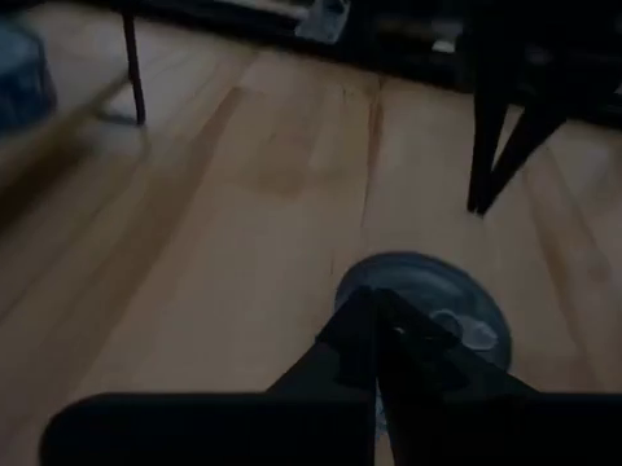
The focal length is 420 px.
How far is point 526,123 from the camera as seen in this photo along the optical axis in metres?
0.184

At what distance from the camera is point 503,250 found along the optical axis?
0.940ft

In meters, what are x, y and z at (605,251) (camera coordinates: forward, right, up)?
(0.301, 0.224, -0.014)

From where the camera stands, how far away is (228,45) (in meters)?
0.480

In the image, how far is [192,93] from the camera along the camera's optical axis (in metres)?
0.388

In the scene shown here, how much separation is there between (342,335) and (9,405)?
170 mm

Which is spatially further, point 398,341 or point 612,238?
point 612,238

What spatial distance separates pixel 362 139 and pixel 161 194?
17.9 cm

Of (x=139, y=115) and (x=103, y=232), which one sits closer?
(x=103, y=232)

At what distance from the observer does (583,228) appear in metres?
0.320

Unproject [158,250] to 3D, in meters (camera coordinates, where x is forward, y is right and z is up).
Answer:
(0.247, -0.087, -0.010)

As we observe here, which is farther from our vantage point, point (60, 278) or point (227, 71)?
point (227, 71)

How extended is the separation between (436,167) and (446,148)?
1.58 inches

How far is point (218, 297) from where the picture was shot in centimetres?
22.8

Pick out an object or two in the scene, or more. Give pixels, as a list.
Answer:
- tin [423, 304]

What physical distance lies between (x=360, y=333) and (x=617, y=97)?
1.951ft

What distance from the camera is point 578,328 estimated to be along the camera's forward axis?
9.56 inches

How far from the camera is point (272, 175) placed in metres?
0.314
